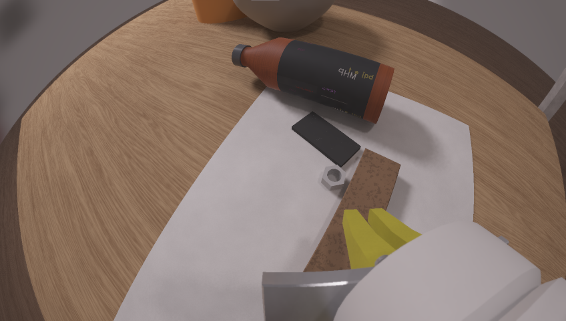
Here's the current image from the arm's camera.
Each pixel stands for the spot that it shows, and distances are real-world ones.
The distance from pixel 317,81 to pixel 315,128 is 0.048 m.
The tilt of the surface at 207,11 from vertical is 1 deg.
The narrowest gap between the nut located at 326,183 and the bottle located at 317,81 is 0.060 m.
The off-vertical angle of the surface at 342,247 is 90 deg.
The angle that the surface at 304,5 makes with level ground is 75 deg.
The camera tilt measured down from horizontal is 57 deg.
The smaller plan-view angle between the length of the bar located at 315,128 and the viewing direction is 38 deg.
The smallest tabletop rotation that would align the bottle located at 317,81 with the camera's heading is 57 deg.
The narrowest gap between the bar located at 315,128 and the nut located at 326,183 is 0.005 m.
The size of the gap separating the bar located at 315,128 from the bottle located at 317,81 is 0.011 m.
